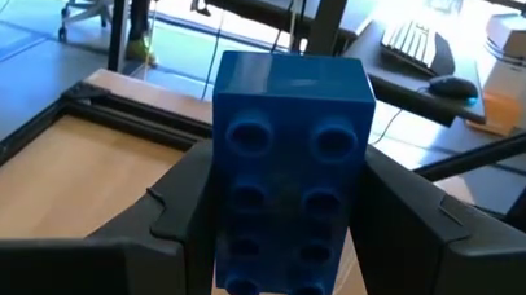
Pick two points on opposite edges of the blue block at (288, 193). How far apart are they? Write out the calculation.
True span: about 5.9 cm
Endpoints: (282, 293), (297, 55)
Span in the image = sqrt((297 - 282)^2 + (293 - 55)^2) = 238 px
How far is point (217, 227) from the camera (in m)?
0.09
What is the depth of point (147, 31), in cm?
266.5
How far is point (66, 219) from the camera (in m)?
0.50
